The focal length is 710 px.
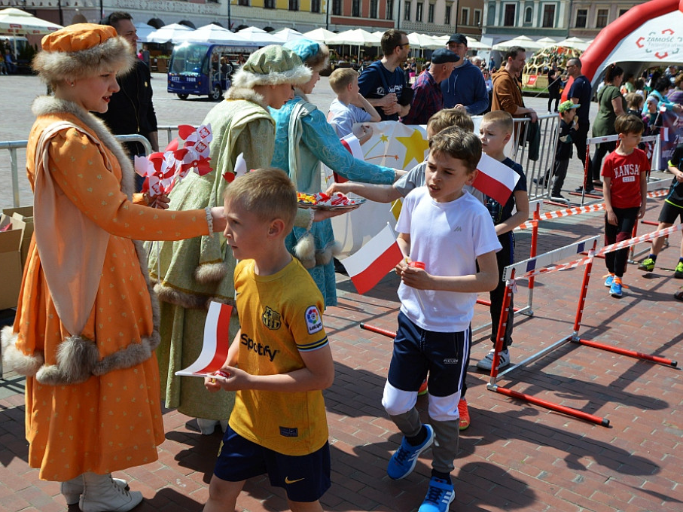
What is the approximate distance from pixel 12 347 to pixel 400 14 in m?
79.9

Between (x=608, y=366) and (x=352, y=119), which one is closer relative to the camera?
(x=608, y=366)

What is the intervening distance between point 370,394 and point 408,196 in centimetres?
163

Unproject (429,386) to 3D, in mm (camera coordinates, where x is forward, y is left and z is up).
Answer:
(3448, -432, -640)

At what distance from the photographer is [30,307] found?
2.95 m

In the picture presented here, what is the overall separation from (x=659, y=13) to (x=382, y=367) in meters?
16.3

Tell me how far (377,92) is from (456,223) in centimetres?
444

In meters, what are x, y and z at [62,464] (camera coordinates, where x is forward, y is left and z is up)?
(2.97, 1.16, -0.87)

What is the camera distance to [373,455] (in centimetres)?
396

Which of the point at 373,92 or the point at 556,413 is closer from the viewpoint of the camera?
the point at 556,413

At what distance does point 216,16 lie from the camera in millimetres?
60794

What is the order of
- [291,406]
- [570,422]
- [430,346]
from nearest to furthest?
[291,406] → [430,346] → [570,422]

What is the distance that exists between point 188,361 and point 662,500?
2.55 meters

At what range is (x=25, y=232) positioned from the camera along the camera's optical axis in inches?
170

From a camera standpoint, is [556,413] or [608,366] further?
[608,366]

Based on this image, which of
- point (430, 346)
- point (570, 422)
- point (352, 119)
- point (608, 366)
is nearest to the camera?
point (430, 346)

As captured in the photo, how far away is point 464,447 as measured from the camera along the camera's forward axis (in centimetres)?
408

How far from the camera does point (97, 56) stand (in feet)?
9.26

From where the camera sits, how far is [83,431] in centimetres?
301

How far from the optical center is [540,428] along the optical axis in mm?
4355

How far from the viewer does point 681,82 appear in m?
19.4

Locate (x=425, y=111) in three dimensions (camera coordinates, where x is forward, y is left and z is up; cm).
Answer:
(797, -95, 164)

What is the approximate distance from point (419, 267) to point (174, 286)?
1242mm
